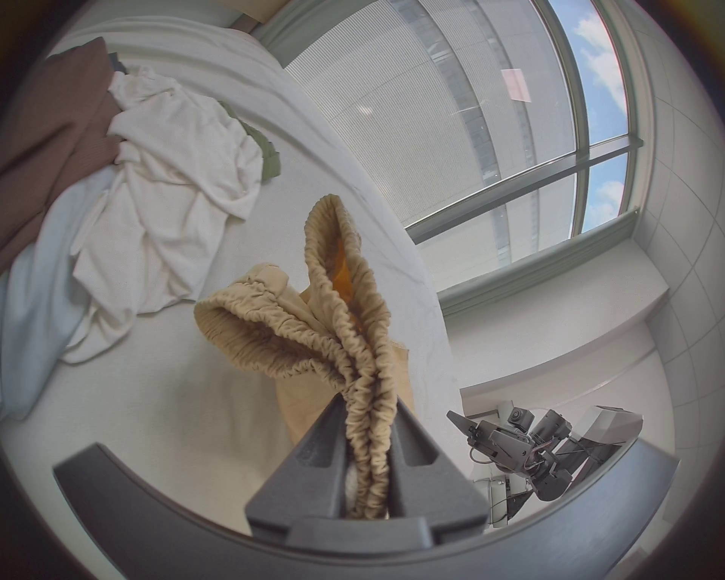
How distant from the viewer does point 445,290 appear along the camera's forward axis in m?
1.806

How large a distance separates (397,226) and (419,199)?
1.390 ft

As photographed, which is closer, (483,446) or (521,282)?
(483,446)

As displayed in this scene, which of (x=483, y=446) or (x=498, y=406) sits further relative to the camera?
(x=498, y=406)

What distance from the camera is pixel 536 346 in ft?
4.582

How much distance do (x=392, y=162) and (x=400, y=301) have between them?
0.971 metres

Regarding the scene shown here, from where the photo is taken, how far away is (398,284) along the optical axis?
62.5 centimetres

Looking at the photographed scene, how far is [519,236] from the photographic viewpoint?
1326 mm

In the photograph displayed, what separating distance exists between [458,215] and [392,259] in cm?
90.9

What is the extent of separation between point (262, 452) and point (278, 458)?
1.9 cm

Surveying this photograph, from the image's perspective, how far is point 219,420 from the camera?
118 millimetres

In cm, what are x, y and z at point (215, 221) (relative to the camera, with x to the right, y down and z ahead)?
(-14.0, -6.6, 15.4)

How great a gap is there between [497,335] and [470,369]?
0.434 meters

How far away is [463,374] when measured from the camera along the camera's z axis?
1.701 metres

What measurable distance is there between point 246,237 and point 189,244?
8.3 cm

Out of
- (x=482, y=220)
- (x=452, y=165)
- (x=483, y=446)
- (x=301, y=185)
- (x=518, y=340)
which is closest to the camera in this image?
(x=483, y=446)

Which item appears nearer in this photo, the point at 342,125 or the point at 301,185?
the point at 301,185

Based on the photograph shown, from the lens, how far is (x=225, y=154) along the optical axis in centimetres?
15.2

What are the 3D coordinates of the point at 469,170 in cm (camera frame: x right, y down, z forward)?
(72.5, -80.9, 109.2)

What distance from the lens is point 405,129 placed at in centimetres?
92.3

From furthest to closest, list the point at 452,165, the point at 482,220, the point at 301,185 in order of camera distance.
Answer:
1. the point at 482,220
2. the point at 452,165
3. the point at 301,185

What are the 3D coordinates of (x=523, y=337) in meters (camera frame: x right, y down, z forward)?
(1.540, 0.443, 1.501)

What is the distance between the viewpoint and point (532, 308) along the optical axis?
5.050ft
